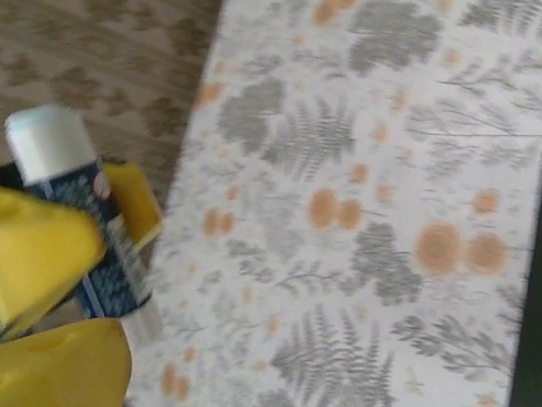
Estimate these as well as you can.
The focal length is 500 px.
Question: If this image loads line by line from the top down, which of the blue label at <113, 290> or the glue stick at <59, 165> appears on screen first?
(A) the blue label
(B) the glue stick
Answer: B

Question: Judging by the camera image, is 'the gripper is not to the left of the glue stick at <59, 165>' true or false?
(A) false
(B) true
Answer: B

